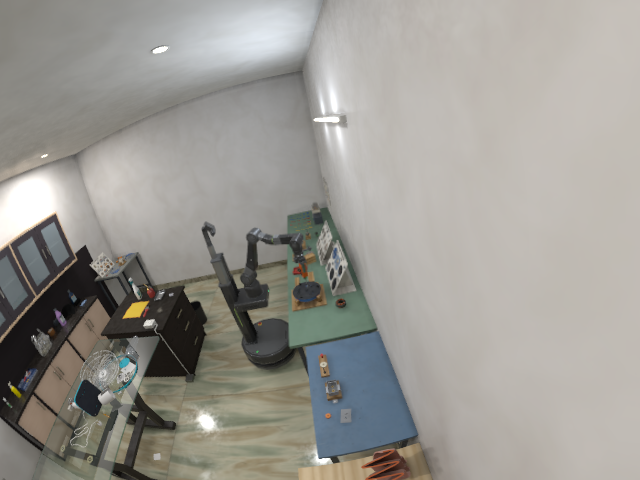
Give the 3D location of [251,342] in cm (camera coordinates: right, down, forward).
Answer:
(-68.2, 102.0, 245.2)

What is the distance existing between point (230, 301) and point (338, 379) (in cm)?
125.0

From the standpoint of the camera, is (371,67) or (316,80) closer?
(371,67)

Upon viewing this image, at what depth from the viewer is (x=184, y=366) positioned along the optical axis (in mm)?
2332

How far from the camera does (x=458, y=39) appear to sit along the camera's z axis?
304mm

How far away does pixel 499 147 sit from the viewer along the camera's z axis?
314mm

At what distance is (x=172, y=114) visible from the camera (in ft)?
9.889

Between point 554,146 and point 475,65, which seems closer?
point 554,146

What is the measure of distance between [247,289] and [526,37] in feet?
7.489

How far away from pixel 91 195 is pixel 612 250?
5.252 m

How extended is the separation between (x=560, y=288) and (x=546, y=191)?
0.125 meters

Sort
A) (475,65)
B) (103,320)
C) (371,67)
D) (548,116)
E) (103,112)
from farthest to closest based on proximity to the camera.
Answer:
(103,320)
(103,112)
(371,67)
(475,65)
(548,116)

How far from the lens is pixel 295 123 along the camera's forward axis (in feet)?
10.884

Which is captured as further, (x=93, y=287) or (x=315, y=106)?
(x=93, y=287)

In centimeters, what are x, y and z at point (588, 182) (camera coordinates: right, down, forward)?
(28.4, -6.1, 17.3)

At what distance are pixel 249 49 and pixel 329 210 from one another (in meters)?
2.392

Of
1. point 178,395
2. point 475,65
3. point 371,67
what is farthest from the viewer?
point 178,395

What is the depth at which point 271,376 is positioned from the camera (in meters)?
2.349

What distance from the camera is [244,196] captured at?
3.678m

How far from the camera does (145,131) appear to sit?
3.041m

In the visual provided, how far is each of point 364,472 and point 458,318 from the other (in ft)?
3.120

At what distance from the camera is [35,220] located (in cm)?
206.6

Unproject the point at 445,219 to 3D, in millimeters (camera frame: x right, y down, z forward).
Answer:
(279, -46, 545)
